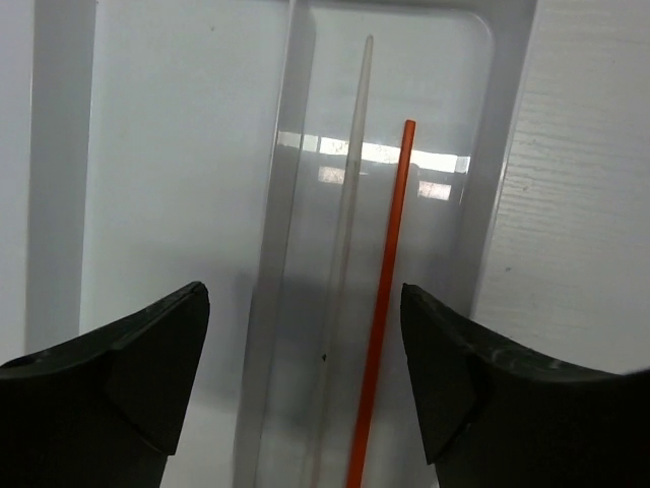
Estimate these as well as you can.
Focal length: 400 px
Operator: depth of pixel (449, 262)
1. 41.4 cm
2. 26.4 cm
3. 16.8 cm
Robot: 3
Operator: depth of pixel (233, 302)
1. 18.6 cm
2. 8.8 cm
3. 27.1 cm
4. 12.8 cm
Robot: 1
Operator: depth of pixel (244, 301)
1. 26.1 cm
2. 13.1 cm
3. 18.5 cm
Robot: 3
